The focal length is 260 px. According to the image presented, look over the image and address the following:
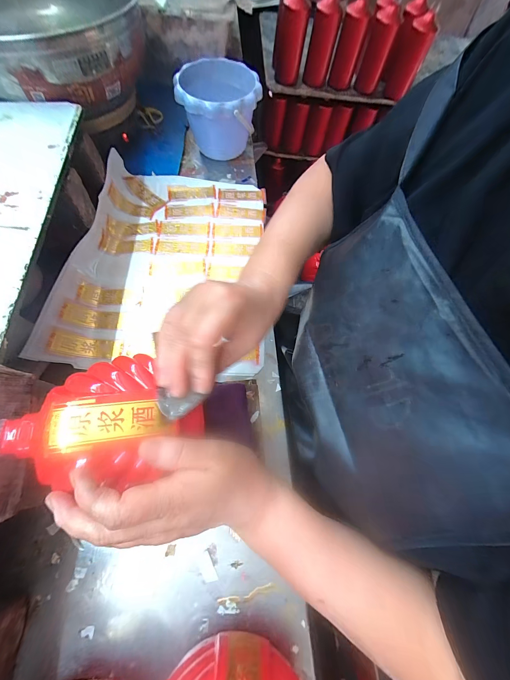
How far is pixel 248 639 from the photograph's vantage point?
245 mm

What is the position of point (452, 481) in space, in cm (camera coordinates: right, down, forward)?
(12.7, 9.1, 16.7)

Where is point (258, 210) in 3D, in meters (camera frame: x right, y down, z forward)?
(0.006, -0.253, 0.510)

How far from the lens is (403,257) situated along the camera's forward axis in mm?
194

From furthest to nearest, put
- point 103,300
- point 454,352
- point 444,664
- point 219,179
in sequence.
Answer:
point 219,179 > point 103,300 > point 444,664 > point 454,352

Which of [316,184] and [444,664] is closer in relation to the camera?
[444,664]

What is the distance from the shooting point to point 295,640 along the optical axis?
0.269m

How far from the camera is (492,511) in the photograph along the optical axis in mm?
150

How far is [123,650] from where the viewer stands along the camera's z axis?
26.0cm

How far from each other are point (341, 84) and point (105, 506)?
4.610ft

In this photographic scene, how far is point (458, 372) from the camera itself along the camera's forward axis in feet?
0.532

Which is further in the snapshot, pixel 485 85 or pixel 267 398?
pixel 267 398

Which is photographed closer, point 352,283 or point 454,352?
point 454,352

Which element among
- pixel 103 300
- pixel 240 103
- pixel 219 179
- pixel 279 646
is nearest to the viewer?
pixel 279 646

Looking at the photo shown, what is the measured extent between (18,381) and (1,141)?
1.093 feet

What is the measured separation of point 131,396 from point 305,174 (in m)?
0.331

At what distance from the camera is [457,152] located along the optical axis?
0.597ft

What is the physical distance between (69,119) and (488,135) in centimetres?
48.3

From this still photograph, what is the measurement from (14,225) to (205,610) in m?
0.468

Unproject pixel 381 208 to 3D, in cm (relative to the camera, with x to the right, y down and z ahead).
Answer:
(11.7, -12.3, 24.2)

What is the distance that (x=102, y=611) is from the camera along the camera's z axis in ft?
0.883

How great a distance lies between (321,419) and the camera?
0.801 feet

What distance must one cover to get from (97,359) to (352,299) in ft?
1.122
